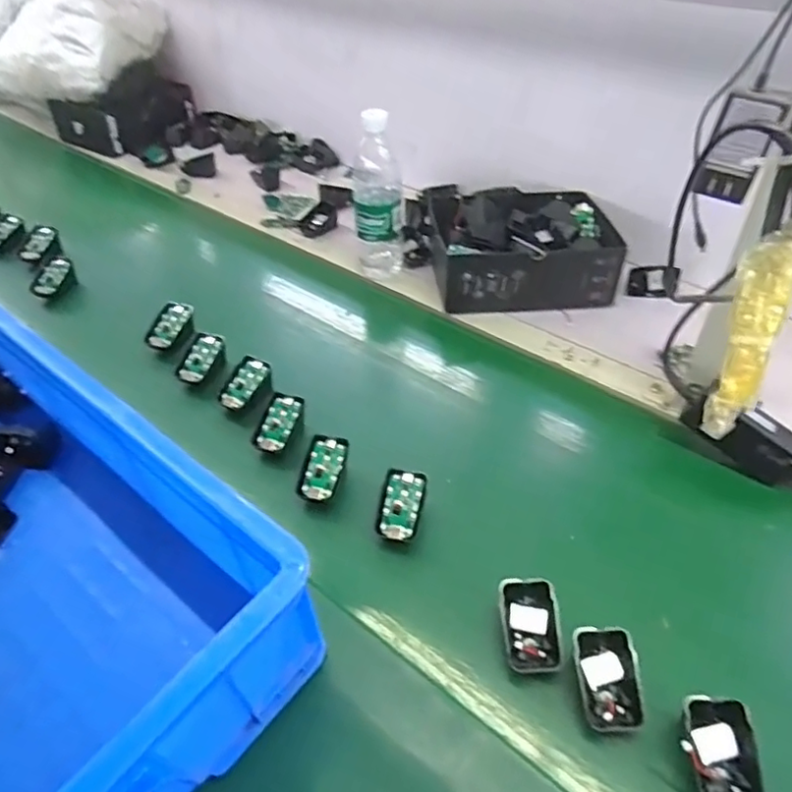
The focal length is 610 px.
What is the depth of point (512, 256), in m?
0.813
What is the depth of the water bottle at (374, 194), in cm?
83.0
